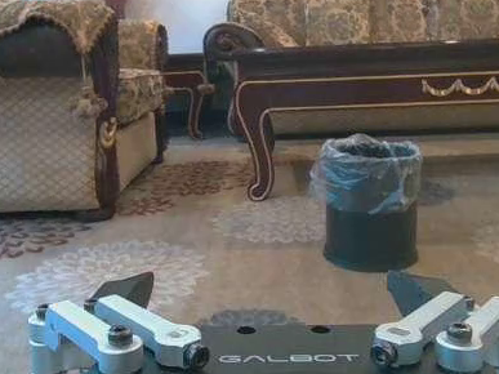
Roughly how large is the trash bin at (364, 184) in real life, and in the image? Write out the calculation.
True size ≈ 34.3 cm
Edge pixels: (361, 270), (367, 136)
Apparent size = sqrt((367 - 361)^2 + (270 - 136)^2) = 134 px
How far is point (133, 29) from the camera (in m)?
2.27
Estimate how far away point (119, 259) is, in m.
1.29
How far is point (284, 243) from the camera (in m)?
1.36
